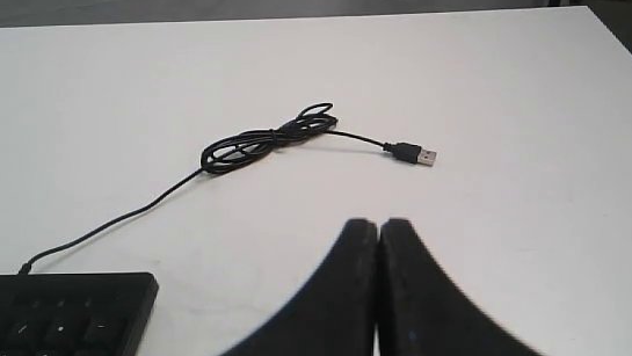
How far forward until the jaws are level with the keyboard @ (71, 327)? Tell me briefly.
Looks like 13.4 centimeters.
For pointing straight at the keyboard @ (71, 327), is the needed shift up or down in the camera frame? Answer in a sentence.
The answer is down.
Determine whether the keyboard @ (71, 327) is positioned to the right of the gripper in the frame. (Y/N)
N
